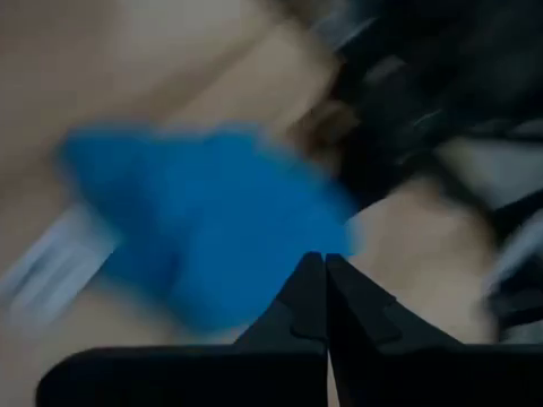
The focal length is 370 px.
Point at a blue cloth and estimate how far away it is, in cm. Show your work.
Location: (220, 208)
Edge pixels: (113, 227), (347, 232)
Apparent size = √((347 - 113)² + (232 - 227)²) = 234 px
Real size ≈ 17.3 cm
Distance = focal length · real size / apparent size = 370 · 17.3 / 234 = 27.4 cm
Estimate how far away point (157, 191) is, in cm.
24.8
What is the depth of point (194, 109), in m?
0.346
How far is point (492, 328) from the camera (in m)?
0.503
